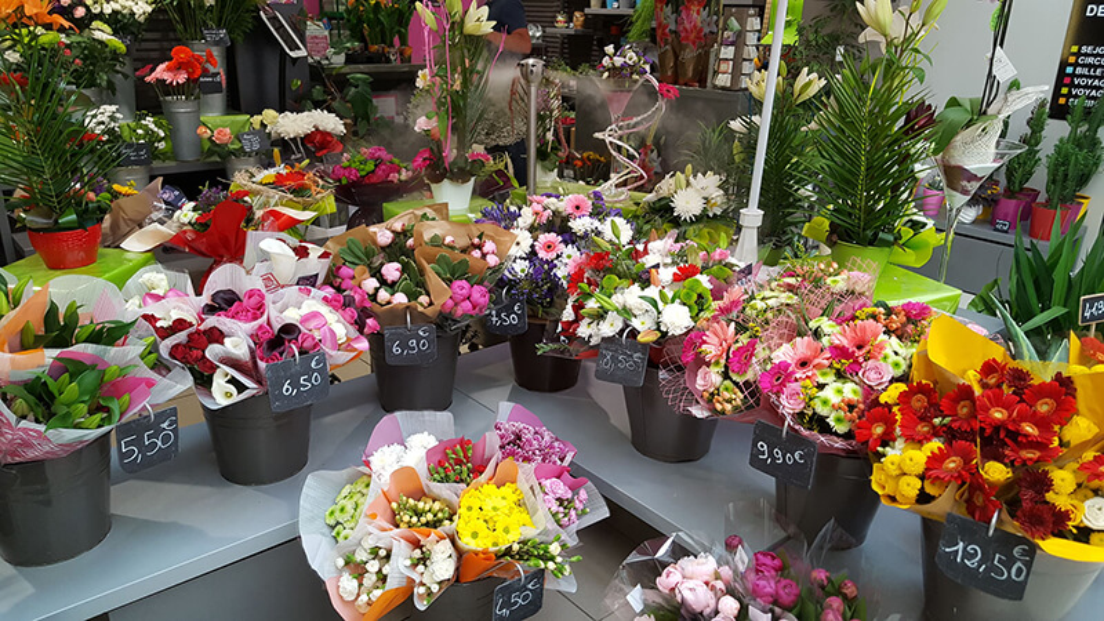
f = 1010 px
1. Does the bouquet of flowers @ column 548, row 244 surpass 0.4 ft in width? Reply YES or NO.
YES
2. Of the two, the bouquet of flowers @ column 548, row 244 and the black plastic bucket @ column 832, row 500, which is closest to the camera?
the black plastic bucket
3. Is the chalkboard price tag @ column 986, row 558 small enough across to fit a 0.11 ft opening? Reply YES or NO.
NO
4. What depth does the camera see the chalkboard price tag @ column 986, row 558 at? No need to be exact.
approx. 5 ft
